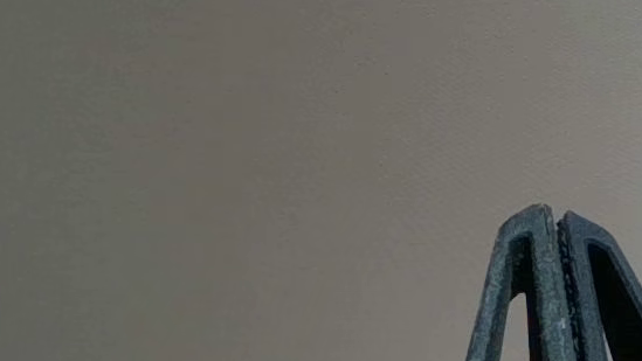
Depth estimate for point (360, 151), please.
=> 48.8cm
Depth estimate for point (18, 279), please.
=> 58.7cm
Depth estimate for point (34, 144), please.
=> 51.9cm
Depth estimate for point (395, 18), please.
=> 43.7cm
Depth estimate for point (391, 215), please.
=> 51.3cm
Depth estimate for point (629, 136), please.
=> 45.3cm
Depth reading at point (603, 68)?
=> 43.2cm
